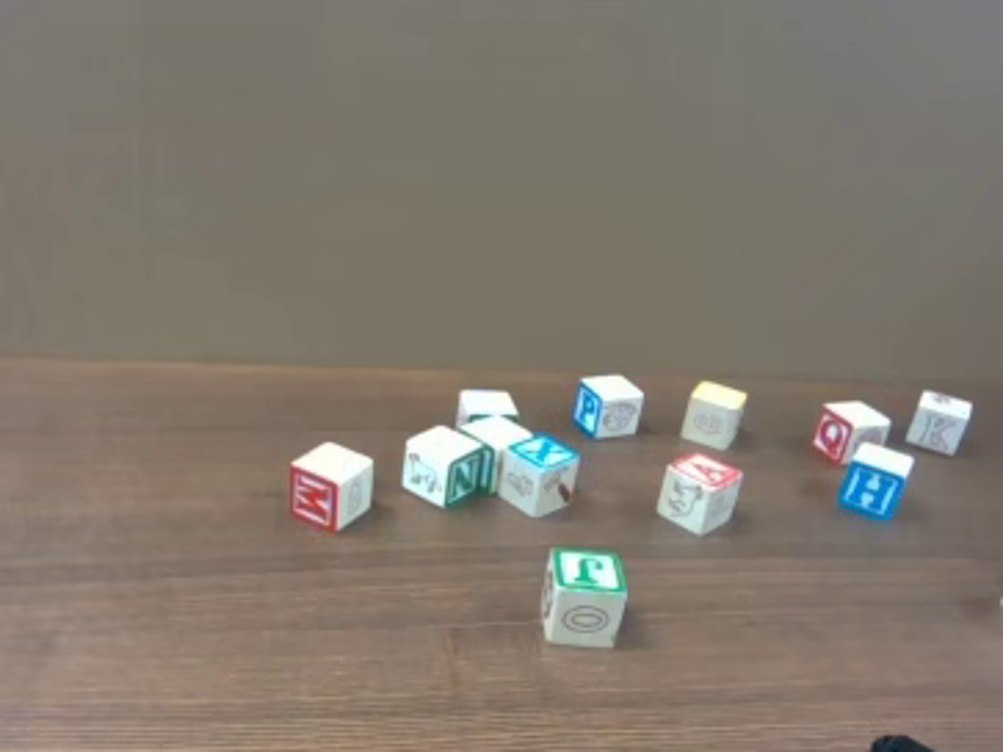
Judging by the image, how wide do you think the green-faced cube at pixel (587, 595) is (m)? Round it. 0.03 m, roughly.
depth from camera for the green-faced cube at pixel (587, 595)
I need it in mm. The green-faced cube at pixel (587, 595) sits about 374 mm away.
